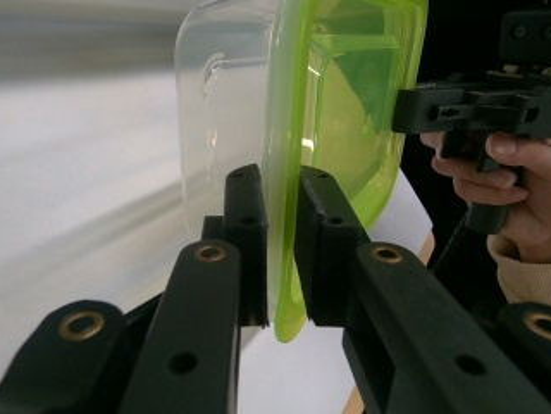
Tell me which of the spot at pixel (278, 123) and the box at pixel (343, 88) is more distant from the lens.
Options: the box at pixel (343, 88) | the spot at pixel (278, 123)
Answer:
the box at pixel (343, 88)
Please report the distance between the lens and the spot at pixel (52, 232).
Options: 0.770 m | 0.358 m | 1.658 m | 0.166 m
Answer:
0.166 m
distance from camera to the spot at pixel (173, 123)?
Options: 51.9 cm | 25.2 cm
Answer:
25.2 cm
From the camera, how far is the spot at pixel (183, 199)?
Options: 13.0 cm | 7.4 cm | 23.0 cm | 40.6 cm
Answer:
23.0 cm
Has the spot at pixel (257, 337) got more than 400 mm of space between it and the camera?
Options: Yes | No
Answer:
No
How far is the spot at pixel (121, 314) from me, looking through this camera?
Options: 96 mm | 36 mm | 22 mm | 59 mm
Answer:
59 mm
